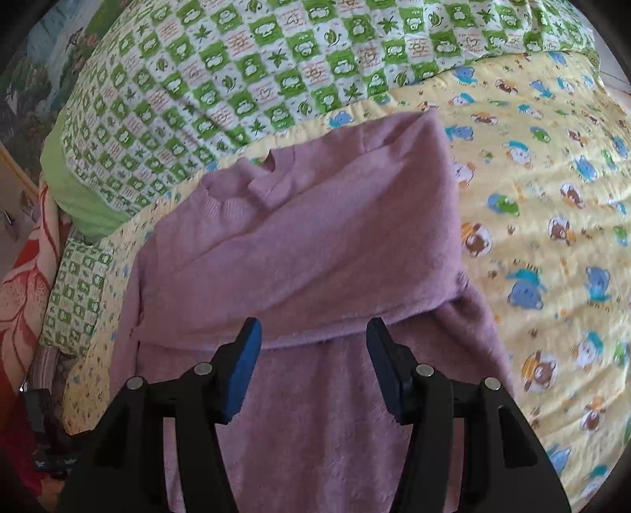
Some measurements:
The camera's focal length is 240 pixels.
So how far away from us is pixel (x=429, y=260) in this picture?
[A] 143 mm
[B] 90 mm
A
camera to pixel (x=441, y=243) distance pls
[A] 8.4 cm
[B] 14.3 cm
B
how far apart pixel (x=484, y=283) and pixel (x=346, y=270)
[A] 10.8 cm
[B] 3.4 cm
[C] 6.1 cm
A
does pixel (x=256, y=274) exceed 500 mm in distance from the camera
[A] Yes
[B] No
B
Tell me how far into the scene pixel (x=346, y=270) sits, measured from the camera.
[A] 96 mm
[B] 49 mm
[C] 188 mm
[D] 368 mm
C
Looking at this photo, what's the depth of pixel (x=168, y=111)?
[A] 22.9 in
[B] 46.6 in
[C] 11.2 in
C
